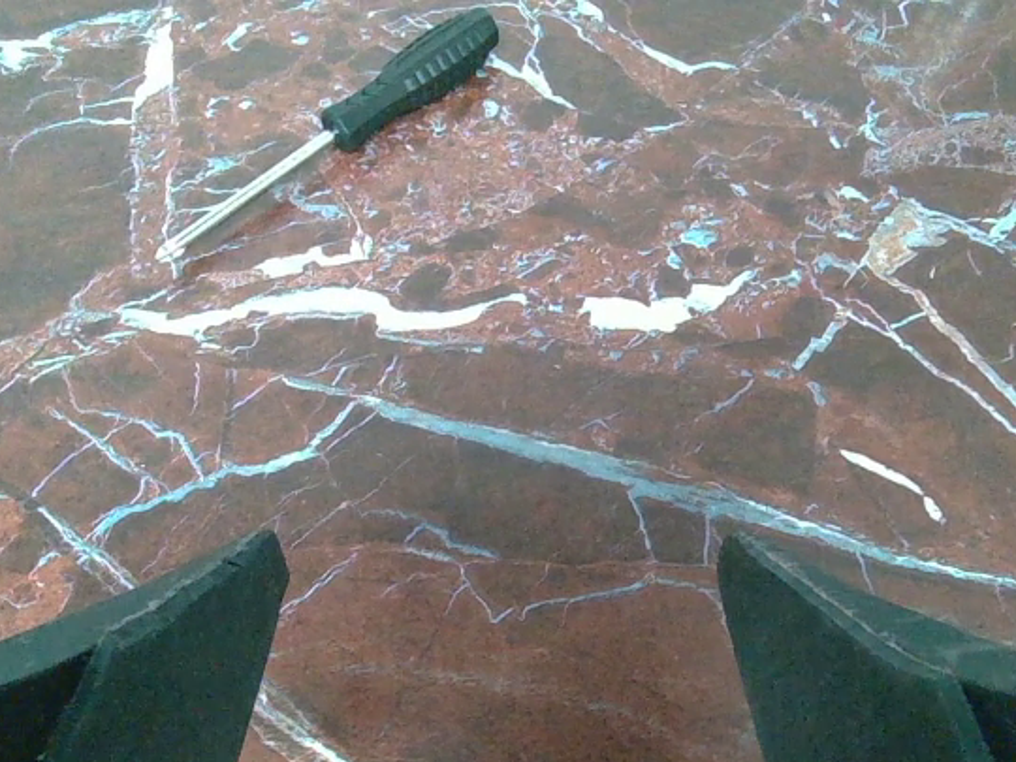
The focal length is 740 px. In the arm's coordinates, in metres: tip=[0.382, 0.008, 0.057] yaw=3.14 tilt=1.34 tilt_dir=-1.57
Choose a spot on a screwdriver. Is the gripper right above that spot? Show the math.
Screwdriver: pixel (444, 57)
Spot straight below the gripper: (484, 607)
Gap right in the picture: about -0.015 m
Gap up in the picture: about 0.188 m
Picture right, in the arm's axes = (cos(yaw), sin(yaw)) = (cos(3.14), sin(3.14)) = (-1.000, 0.002)
Picture up, in the arm's axes = (-sin(yaw), cos(yaw)) = (-0.002, -1.000)
Move = gap right * picture right + gap up * picture up = -0.015 * (-1.000, 0.002) + 0.188 * (-0.002, -1.000) = (0.015, -0.188) m
Target = tip + move = (0.382, 0.008) + (0.015, -0.188) = (0.397, -0.180) m
Distance to move = sqrt(0.015^2 + (-0.188)^2) = 0.189 m
Lined up (within 0.02 m)? 0.189 >= 0.02, so no
